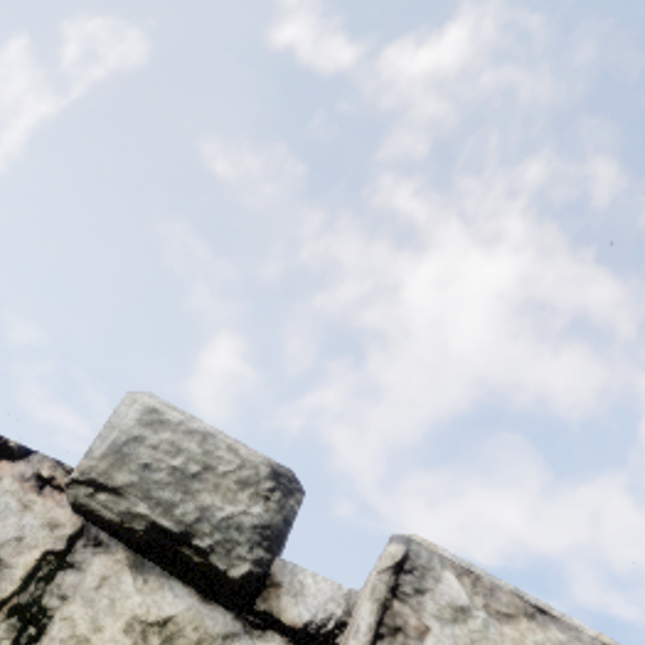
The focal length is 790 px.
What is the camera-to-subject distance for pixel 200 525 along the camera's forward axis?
7.77 ft

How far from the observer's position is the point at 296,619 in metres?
2.32

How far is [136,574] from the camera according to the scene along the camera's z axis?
2.31 m

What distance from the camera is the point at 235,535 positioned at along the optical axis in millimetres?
2370

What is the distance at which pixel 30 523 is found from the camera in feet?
7.66

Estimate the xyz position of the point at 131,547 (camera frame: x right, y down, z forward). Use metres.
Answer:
(-0.58, 0.65, 2.33)

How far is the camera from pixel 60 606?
7.28 ft

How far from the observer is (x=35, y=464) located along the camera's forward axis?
244 cm

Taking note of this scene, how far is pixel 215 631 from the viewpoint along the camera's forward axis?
89.1 inches

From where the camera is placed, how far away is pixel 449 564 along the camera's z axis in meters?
2.07
